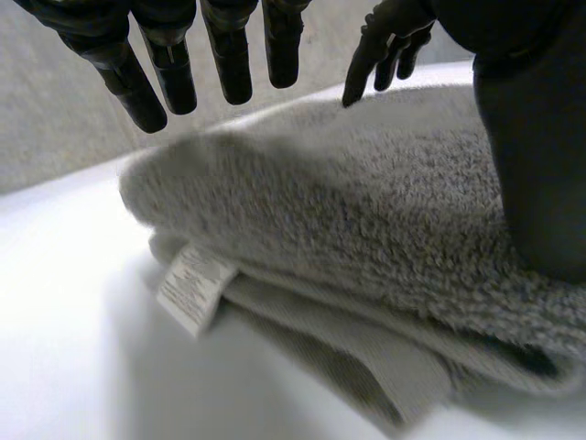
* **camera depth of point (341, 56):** 80.8 cm.
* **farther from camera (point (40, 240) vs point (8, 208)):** Point (8, 208).
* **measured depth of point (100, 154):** 58.1 cm.
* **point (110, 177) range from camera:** 52.0 cm.
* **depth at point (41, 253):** 34.9 cm.
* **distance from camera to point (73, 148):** 55.9 cm.
